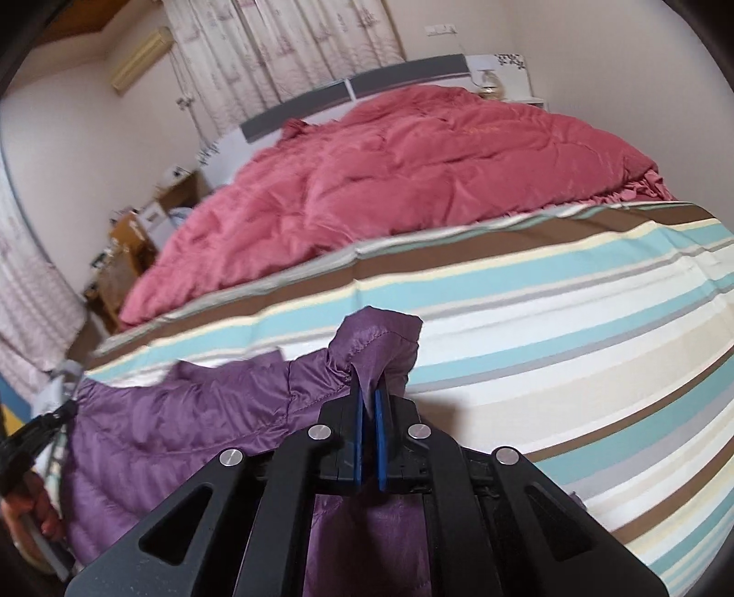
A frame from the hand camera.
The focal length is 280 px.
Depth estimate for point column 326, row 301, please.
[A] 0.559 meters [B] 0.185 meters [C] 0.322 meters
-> [C]
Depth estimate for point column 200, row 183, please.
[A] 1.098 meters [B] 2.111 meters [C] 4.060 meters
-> [B]
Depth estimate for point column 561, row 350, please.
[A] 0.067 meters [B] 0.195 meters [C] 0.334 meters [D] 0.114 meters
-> [B]
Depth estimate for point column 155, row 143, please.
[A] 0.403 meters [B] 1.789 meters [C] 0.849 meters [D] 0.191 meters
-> [B]
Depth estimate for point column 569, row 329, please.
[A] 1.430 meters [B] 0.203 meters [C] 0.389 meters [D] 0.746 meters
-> [B]
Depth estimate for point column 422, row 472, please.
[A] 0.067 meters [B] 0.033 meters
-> [A]
